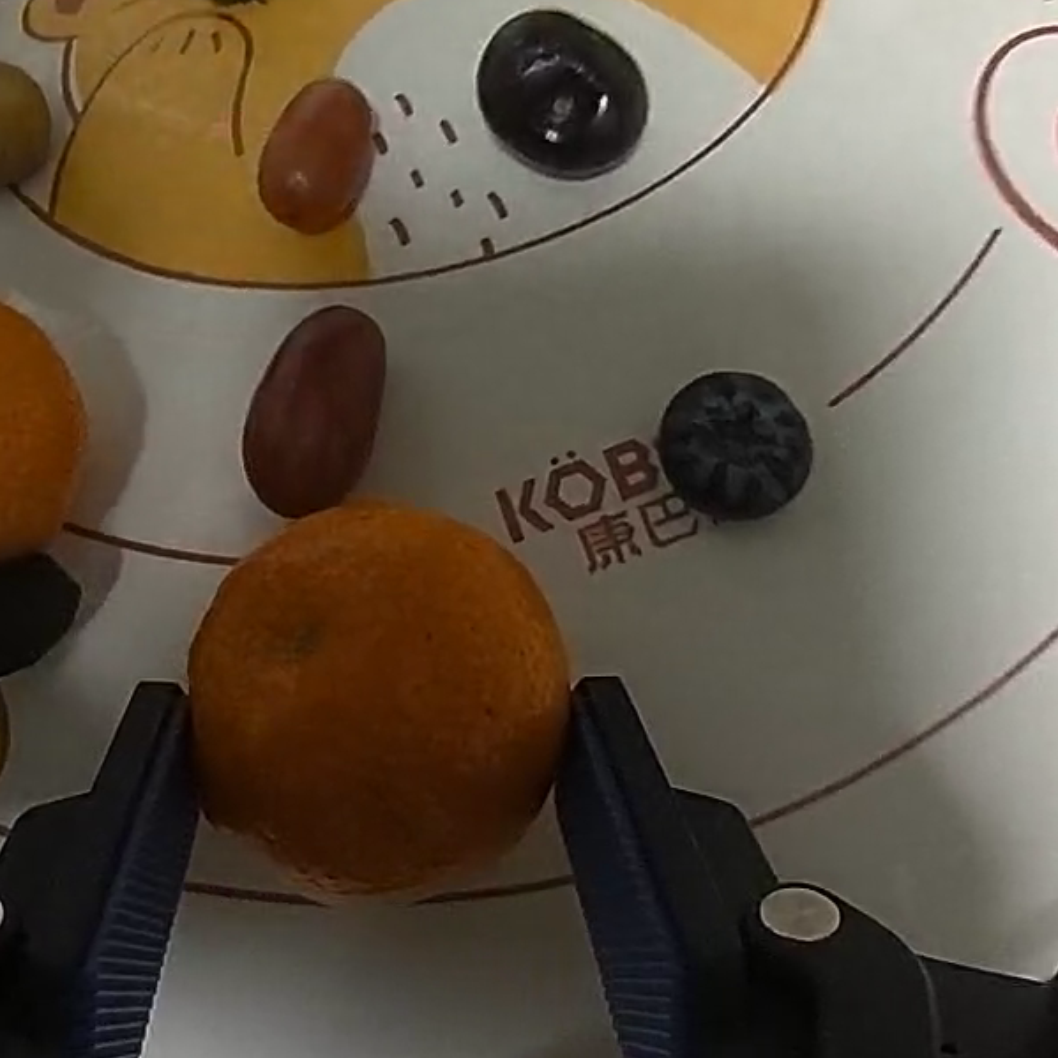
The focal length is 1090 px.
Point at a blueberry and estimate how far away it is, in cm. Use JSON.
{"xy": [735, 438], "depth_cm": 14.3}
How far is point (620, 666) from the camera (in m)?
0.147
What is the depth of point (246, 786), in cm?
10.5
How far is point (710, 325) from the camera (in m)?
0.166
